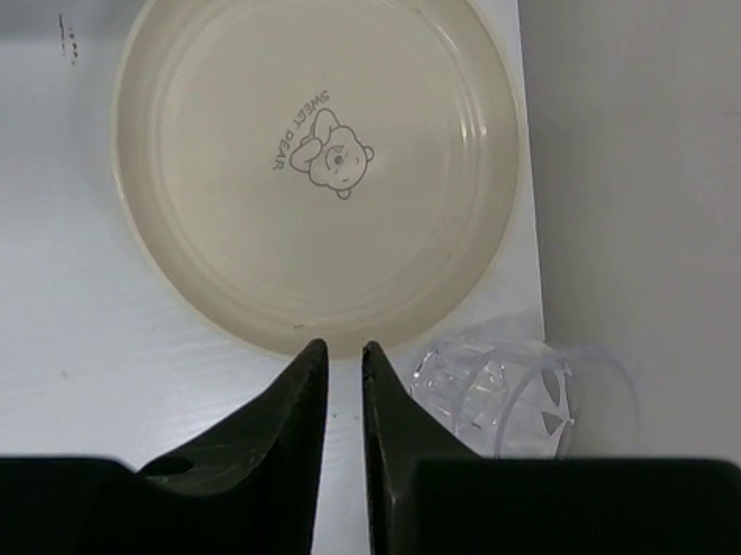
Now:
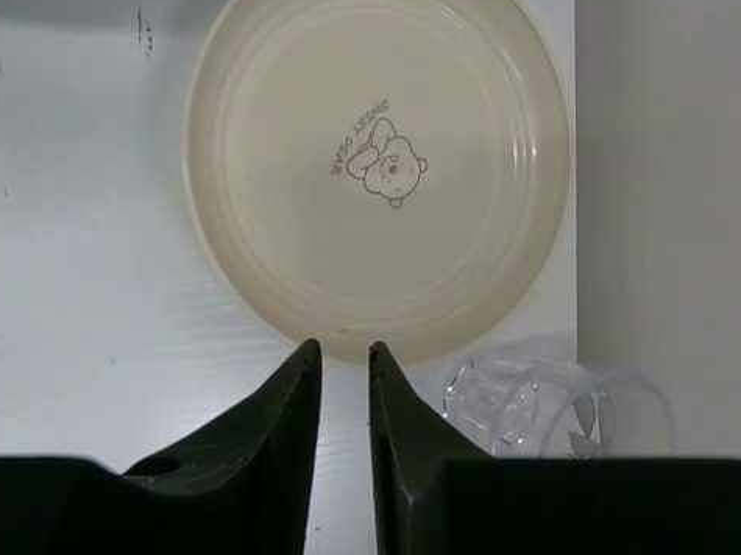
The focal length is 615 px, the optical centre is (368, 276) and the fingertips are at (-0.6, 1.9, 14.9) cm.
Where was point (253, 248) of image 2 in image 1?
[198, 251]
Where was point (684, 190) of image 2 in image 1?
[635, 161]
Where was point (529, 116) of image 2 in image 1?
[475, 96]
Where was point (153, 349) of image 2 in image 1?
[105, 360]
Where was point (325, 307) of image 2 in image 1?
[278, 304]
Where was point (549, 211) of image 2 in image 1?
[503, 190]
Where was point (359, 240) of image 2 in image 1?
[309, 234]
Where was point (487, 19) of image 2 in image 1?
[423, 1]
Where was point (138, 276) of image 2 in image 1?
[82, 288]
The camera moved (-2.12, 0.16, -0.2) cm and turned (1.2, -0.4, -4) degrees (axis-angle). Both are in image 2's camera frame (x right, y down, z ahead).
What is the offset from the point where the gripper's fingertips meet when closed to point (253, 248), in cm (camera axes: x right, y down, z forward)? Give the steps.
In image 1: (198, 251)
Lens distortion: small
Corrected for the turn = (198, 251) rotated by (-1.2, 0.4, 4) degrees = (204, 252)
Disparity in x = 204 - 253 = -49 px
Pixels from centre = 204 - 368 = -164 px
Depth = (focal length * move right - pixels from centre * move ahead) / disparity = (615 * (-2.12) - (-164) * (-0.2)) / (-49) = (-1303.8 - 32.8) / (-49) = -1336.6 / (-49) = 27.3 cm
Right of the camera = (x - centre x) * depth / focal length = (253 - 368) * 27.3 / 615 = -5.1 cm
Down from the camera = (y - centre y) * depth / focal length = (248 - 276) * 27.3 / 615 = -1.2 cm
Offset = (right, down, depth) - fingertips = (-5.1, -1.2, 27.3) - (-0.6, 1.9, 14.9) = (-4.5, -3.1, 12.4) cm
Would closing now pinch that exact spot? no
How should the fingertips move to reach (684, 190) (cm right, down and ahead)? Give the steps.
In image 1: (635, 161)
Lens distortion: small
Corrected for the turn = (635, 161) rotated by (-1.2, 0.4, 4) degrees = (646, 193)
Disparity in x = 646 - 684 = -38 px
Pixels from centre = 646 - 368 = 278 px
Depth = (focal length * move right - pixels from centre * move ahead) / disparity = (615 * (-2.12) - 278 * (-0.2)) / (-38) = (-1303.8 - (-55.6)) / (-38) = -1248.2 / (-38) = 32.8 cm
Right of the camera ≈ 17.0 cm
Down from the camera ≈ -4.6 cm
Offset = (right, down, depth) - fingertips = (17.0, -4.6, 32.8) - (-0.6, 1.9, 14.9) = (17.6, -6.5, 17.9) cm
Would closing now pinch that exact spot? no
